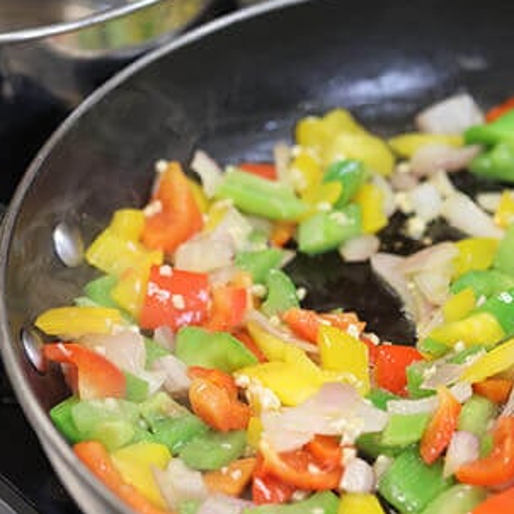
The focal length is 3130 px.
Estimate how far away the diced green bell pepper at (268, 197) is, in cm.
83.3
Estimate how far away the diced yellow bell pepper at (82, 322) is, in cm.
78.5
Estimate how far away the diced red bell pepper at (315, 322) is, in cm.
79.4
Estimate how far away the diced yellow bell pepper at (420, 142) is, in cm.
86.6
